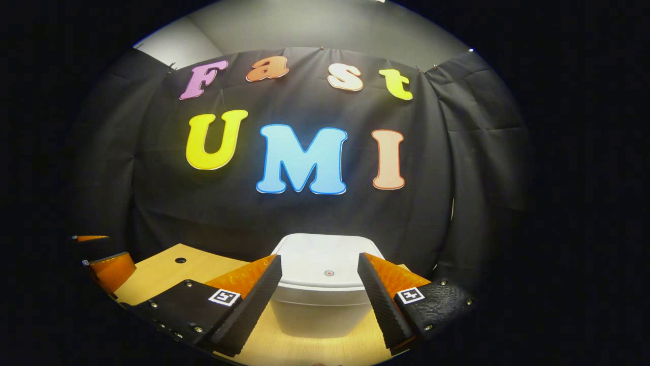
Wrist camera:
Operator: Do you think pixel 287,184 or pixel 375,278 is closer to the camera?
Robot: Pixel 375,278
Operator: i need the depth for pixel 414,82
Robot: Around 26.5 inches
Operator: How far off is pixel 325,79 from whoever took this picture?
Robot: Around 25.0 inches
